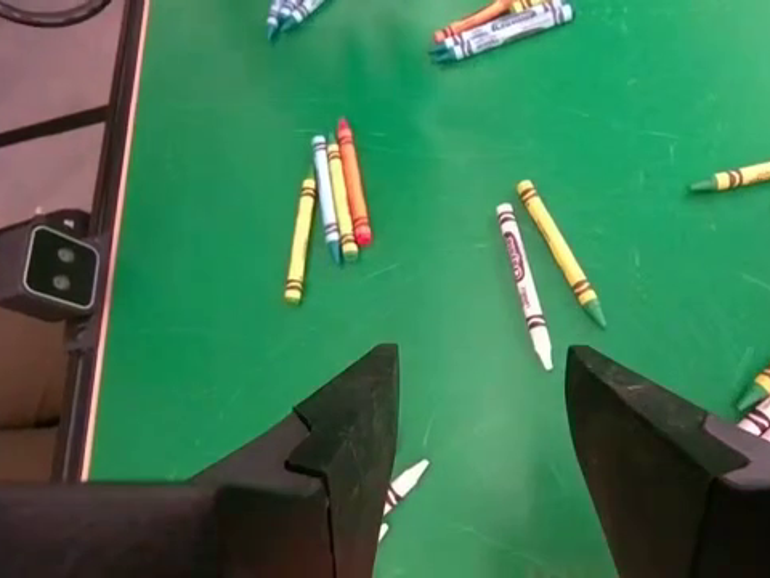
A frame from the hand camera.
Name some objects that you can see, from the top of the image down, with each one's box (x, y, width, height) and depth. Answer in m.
- orange crayon: [337, 119, 35, 128], 0.303 m
- blue crayon: [311, 135, 31, 130], 0.320 m
- yellow crayon: [327, 136, 31, 126], 0.318 m
- yellow crayon: [284, 169, 32, 136], 0.296 m
- yellow crayon: [517, 180, 89, 148], 0.285 m
- white crayon: [496, 204, 57, 167], 0.259 m
- white crayon: [383, 459, 47, 56], 0.248 m

